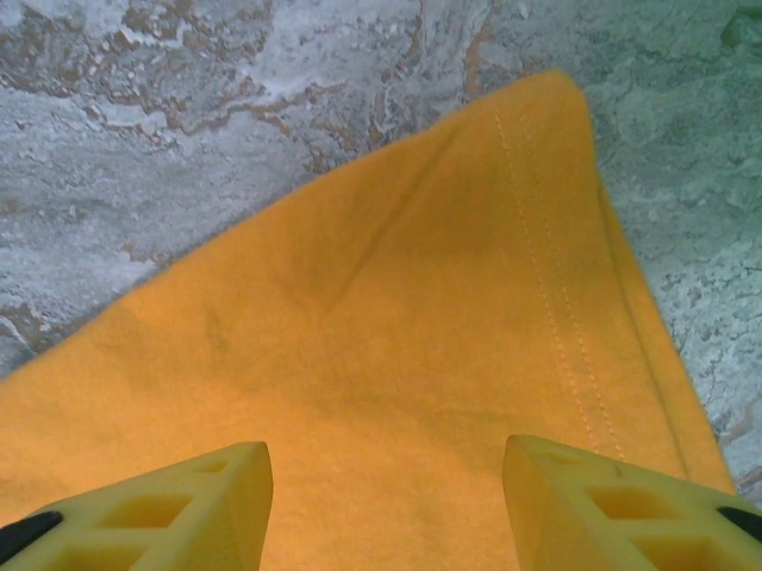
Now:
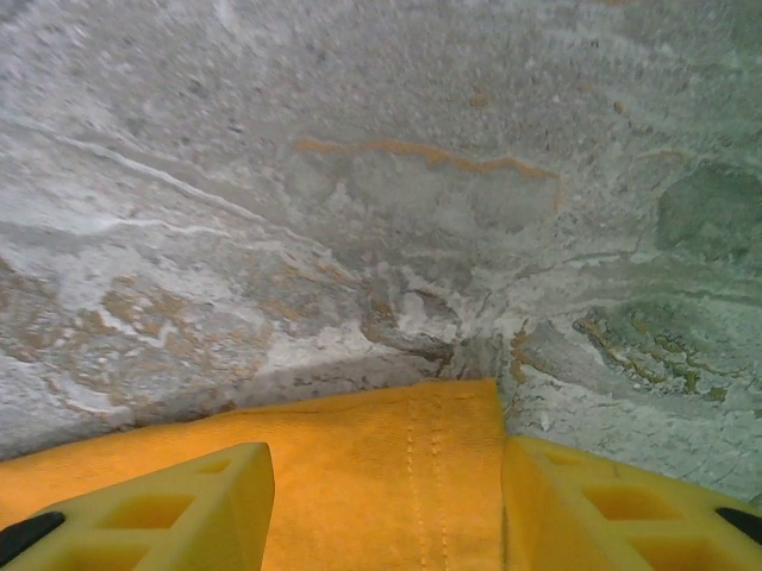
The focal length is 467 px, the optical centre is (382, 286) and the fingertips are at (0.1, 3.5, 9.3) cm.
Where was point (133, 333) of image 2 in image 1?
[154, 41]
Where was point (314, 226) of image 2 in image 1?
out of view
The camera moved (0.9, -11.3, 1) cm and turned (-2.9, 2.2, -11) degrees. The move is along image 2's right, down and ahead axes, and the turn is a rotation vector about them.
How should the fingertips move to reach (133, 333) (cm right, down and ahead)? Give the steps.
Same point in image 1: (154, 41)
Lens distortion: small
With the camera's turn undone = (154, 41) rotated by (2.9, -2.2, 11) degrees = (180, -38)
Shift in y = -38 − 333 = -371 px
Pixels from centre = -38 − 286 = -324 px
Depth = (focal length × move down − pixels from centre × move ahead) ÷ shift = (467 × (-11.3) − (-324) × 1) ÷ (-371) = (-5277.1 − (-324)) ÷ (-371) = -4953.1 ÷ (-371) = 13.4 cm
Right of the camera = (x − centre x) × depth ÷ focal length = (133 − 382) × 13.4 ÷ 467 = -7.1 cm
Down from the camera = (y − centre y) × depth ÷ focal length = (333 − 286) × 13.4 ÷ 467 = 1.3 cm
From the fingertips = (right, down, depth) − fingertips = (-7.1, 1.3, 13.4) − (0.1, 3.5, 9.3) = (-7.2, -2.2, 4.1) cm
Would closing now pinch that exact spot? no
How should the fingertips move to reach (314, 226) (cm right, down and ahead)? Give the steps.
Same point in image 1: out of view, so can't triangulate
Depth by eye ≈ 12.2 cm
Right of the camera = (x − centre x) × depth ÷ focal length = (314 − 382) × 12.2 ÷ 467 = -1.8 cm
Down from the camera = (y − centre y) × depth ÷ focal length = (226 − 286) × 12.2 ÷ 467 = -1.6 cm
From the fingertips = (right, down, depth) − fingertips = (-1.8, -1.6, 12.2) − (0.1, 3.5, 9.3) = (-1.9, -5.1, 2.9) cm
Would closing now pinch that exact spot? no
